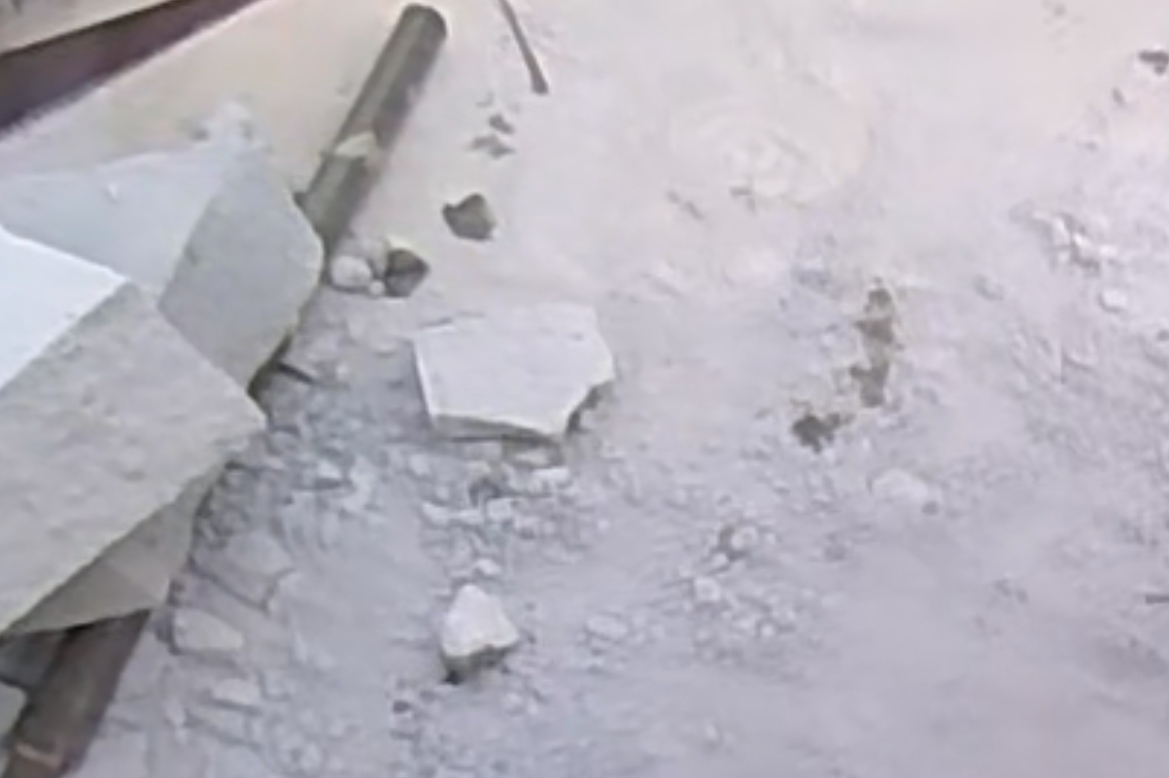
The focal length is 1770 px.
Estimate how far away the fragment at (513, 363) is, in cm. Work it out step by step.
Endpoints: (413, 371), (614, 371)
Actual span: about 9.8 cm
Span in pixels = 614 - 413 = 201 px
Distance from the camera = focal length * actual span / span in pixels = 1770 * 9.8 / 201 = 86.3 cm
